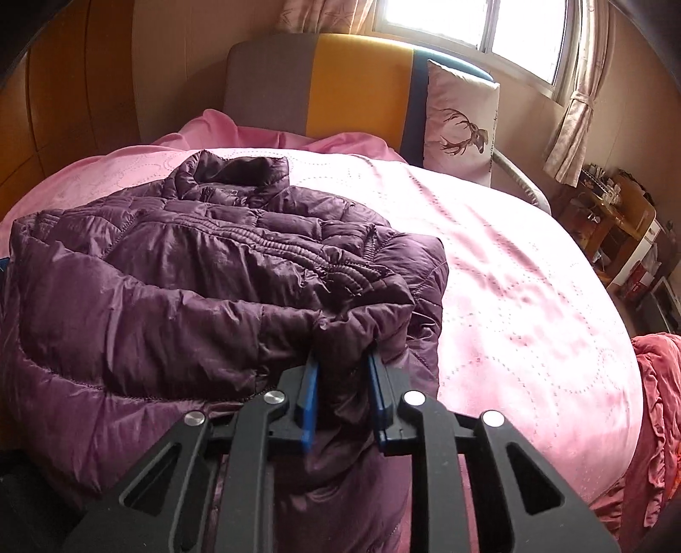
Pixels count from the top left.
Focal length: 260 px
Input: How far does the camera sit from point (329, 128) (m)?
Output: 0.898 meters
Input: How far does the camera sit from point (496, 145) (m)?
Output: 1.109 meters
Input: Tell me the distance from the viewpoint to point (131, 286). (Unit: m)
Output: 0.129 meters
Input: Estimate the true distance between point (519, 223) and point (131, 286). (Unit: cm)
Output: 53.5 centimeters
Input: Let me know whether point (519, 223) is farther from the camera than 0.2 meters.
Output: Yes
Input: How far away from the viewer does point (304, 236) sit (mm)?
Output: 207 millimeters
